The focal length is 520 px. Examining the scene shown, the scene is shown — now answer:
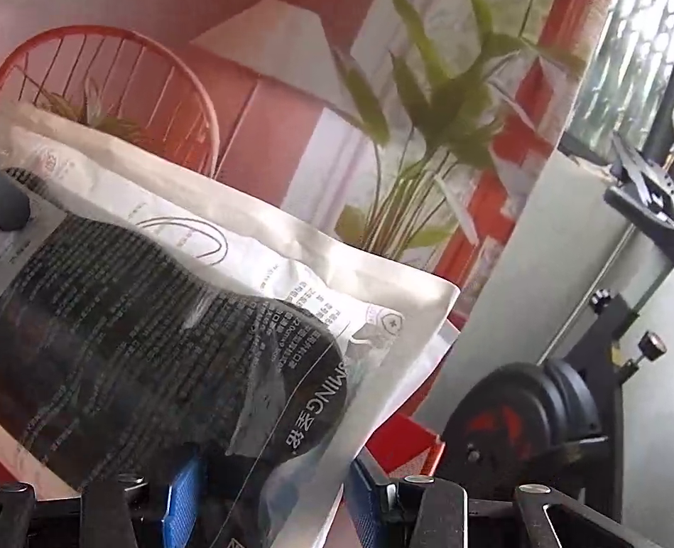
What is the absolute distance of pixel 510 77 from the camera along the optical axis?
2.736ft

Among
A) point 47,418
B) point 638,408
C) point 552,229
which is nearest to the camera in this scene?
point 47,418

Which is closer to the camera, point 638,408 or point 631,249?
point 638,408

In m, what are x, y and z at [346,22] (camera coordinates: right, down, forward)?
(0.025, -0.395, 0.771)

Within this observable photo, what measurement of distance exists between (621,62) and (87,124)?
155.9cm

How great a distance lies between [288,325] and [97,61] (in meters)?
0.767

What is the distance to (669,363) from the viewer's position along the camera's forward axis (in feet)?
3.492

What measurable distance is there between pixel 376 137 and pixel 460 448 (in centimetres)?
75.3

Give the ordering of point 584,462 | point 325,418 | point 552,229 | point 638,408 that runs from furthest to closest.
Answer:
point 552,229 > point 638,408 > point 584,462 > point 325,418

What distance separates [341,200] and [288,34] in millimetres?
280

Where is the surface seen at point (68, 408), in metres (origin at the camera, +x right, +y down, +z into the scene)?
(-0.092, 0.045, 0.162)

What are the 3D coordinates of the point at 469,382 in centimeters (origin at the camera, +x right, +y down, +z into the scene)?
(35.5, 28.0, 136.0)

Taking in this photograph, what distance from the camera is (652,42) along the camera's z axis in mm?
1432

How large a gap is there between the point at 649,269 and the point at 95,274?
99.5 cm

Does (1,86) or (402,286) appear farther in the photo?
(1,86)

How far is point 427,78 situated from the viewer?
81.6 cm

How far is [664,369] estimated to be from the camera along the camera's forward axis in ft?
3.512

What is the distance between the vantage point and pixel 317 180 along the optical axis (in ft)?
2.763

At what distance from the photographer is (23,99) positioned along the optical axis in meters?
0.717

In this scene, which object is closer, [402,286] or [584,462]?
[402,286]

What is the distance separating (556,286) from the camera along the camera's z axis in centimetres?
133.9

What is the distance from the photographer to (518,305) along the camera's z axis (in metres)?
1.332
